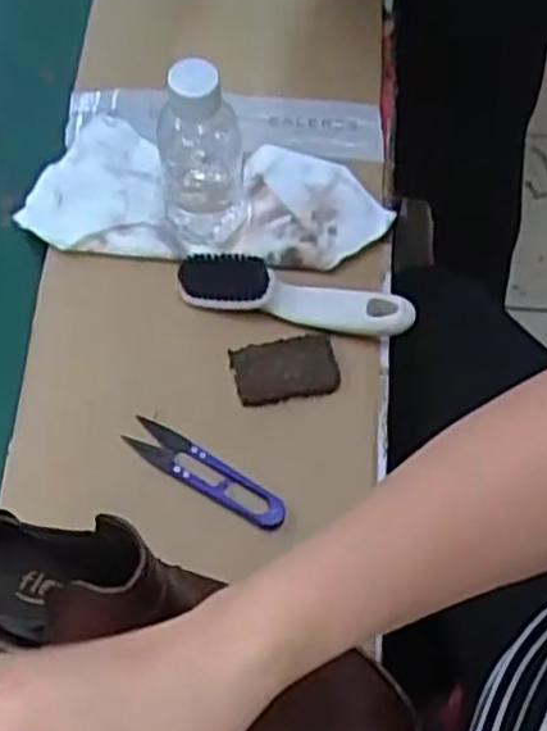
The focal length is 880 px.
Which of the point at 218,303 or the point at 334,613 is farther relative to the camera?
the point at 218,303

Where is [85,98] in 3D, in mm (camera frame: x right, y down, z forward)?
(-148, -208, 734)

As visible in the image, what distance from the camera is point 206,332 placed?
0.623 m

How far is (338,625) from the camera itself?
29.3 centimetres

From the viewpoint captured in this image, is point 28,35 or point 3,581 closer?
point 3,581

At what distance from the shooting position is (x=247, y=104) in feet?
2.314

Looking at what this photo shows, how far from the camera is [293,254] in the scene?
2.115ft

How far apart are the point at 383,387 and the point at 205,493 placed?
14.6 centimetres

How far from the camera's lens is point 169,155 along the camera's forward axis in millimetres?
596

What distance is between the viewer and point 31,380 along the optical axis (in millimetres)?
596

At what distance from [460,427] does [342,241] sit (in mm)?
319

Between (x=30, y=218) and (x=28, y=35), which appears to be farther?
(x=28, y=35)

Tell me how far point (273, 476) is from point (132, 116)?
1.041 feet

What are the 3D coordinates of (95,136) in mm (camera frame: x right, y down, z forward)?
(-134, -170, 698)

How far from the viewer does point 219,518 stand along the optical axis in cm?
56.3

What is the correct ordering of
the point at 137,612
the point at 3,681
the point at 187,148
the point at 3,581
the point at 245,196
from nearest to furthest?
the point at 3,681
the point at 137,612
the point at 3,581
the point at 187,148
the point at 245,196

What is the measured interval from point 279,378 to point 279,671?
1.092 ft

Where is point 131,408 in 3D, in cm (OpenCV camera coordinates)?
(-9.5, 3.0, 59.5)

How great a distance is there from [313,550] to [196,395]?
30.8cm

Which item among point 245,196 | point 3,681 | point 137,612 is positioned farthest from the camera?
point 245,196

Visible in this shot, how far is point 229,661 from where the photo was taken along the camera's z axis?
276 mm

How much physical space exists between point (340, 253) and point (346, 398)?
107 mm

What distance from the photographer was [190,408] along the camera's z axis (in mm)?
597
